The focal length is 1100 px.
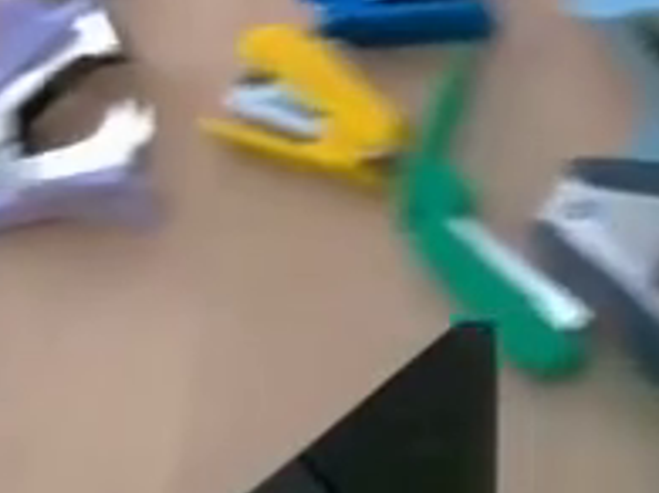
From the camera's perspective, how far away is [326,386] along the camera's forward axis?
218 millimetres

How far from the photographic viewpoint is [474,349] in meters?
0.10

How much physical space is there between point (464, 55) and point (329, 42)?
1.16 inches

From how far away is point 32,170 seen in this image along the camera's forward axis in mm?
231

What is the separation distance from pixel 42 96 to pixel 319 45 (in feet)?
0.20

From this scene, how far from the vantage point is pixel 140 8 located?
0.25m

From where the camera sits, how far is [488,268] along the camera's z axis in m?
0.20

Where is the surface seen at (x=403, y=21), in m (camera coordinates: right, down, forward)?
(0.015, -0.045, 0.219)

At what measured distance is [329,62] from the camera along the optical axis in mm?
216

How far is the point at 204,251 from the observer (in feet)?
0.76

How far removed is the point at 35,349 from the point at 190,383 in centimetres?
3.5

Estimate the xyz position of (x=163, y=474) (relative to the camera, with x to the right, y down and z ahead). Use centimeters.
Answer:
(-3.1, 4.4, 22.4)

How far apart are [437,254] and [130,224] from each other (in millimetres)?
70

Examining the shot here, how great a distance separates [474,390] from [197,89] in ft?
0.54

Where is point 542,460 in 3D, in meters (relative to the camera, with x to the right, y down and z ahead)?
(0.040, 0.040, 0.203)

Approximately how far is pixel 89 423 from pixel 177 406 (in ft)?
0.06

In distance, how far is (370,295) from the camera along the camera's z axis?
220 millimetres

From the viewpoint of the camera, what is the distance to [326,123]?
215mm
